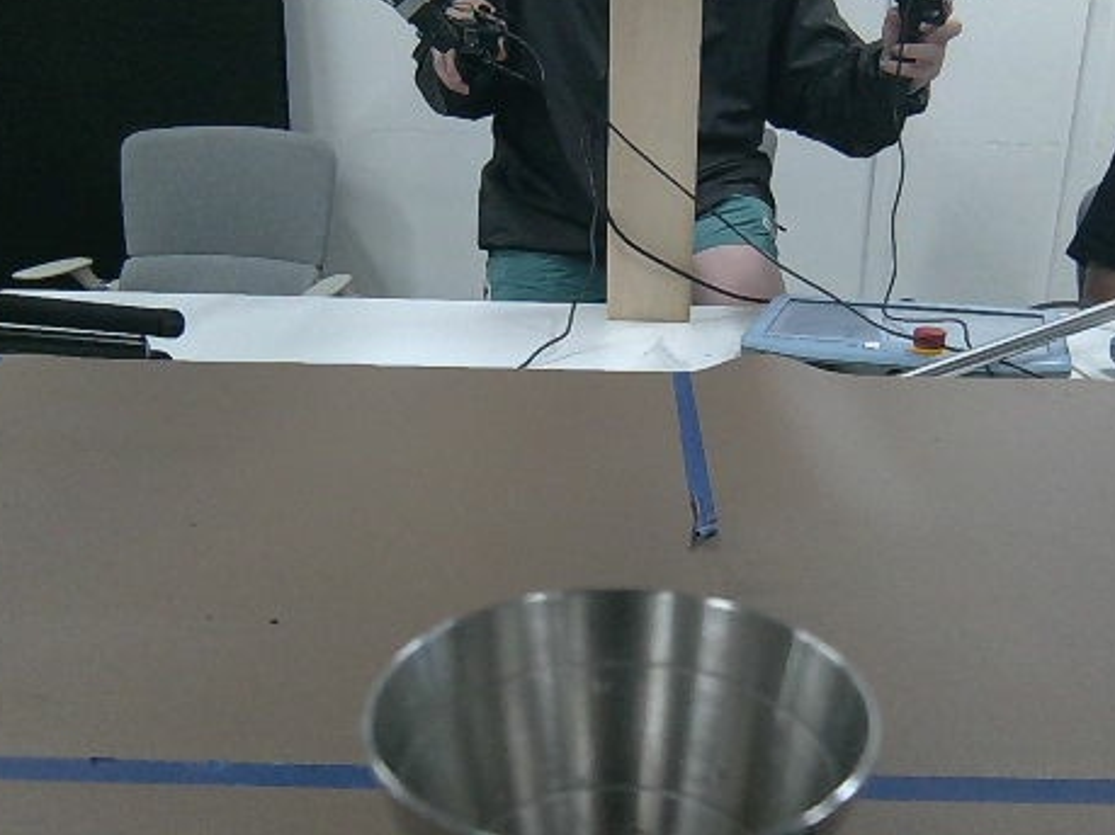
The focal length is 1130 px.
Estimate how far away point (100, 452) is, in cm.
51.5
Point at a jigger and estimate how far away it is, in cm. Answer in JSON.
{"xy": [620, 768], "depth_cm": 13.2}
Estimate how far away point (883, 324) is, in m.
1.130
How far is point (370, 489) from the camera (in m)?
0.480
